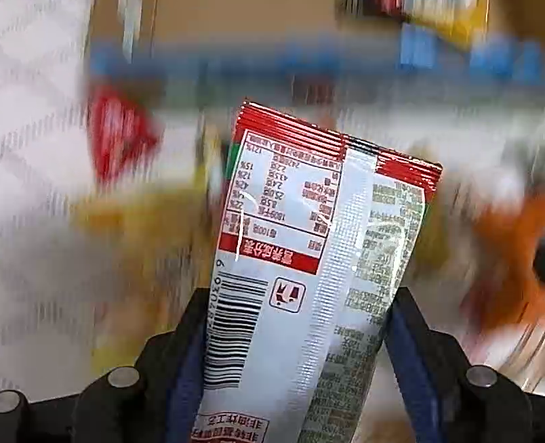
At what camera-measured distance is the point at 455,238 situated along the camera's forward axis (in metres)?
0.305

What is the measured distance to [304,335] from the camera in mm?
110

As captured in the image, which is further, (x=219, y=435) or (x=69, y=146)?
(x=69, y=146)

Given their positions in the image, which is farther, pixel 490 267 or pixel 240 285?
pixel 490 267

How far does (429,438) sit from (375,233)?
56 millimetres

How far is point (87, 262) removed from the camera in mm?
258

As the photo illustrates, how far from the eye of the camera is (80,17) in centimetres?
29.7

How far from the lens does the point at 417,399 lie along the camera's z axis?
0.085 metres

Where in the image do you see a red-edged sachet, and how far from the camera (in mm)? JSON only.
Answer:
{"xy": [307, 270], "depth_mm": 109}

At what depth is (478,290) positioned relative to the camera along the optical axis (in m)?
0.297

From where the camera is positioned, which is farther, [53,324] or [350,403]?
[53,324]

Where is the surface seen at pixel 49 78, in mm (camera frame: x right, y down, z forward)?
(-181, -110, 284)

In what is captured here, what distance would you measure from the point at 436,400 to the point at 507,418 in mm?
16

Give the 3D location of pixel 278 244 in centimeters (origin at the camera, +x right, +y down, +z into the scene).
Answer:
(0.1, 0.6, 10.7)

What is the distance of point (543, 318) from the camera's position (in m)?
0.275

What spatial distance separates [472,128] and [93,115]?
0.303 meters

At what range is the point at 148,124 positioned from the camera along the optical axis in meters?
0.286

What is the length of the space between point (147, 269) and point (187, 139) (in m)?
0.102
